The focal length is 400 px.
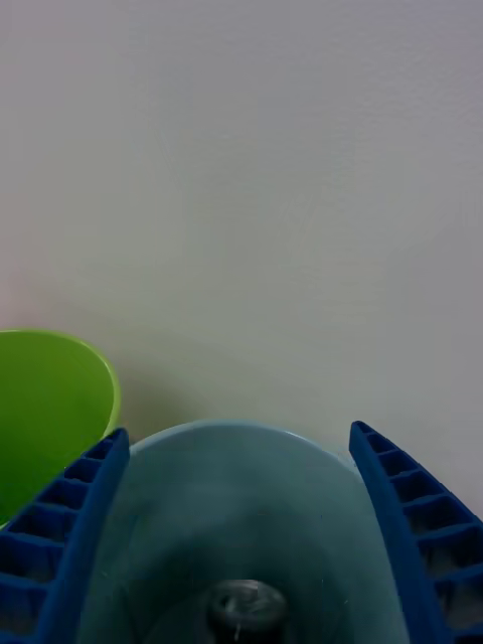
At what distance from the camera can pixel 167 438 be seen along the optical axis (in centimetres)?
22.1

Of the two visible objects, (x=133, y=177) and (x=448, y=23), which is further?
(x=133, y=177)

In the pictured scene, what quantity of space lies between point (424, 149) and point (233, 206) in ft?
0.418

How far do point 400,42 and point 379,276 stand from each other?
134mm

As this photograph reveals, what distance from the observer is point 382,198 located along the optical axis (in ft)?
0.818

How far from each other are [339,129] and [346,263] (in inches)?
3.37

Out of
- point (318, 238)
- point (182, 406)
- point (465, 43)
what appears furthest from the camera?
point (182, 406)

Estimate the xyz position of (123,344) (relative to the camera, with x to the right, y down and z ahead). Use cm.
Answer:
(-11.7, 2.0, 40.6)

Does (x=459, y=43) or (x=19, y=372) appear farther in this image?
(x=19, y=372)

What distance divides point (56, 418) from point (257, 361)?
6.79 inches

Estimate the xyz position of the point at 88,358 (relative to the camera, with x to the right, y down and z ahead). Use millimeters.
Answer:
(-106, 24, 281)

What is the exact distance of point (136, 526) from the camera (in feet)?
0.748

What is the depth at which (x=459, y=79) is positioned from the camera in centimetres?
20.8

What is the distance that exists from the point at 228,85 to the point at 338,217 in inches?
4.36

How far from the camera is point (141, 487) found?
0.726 ft

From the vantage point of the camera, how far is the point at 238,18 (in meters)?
0.232

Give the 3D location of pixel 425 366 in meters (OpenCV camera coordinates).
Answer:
(0.137, 0.031, 0.288)

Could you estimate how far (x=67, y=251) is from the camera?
0.376m

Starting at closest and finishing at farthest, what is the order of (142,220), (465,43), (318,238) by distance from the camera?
(465,43) < (318,238) < (142,220)

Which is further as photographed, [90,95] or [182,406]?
[182,406]

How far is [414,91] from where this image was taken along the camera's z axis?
0.716 feet

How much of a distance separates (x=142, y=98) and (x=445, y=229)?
22.3 cm

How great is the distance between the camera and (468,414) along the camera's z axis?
0.285 m
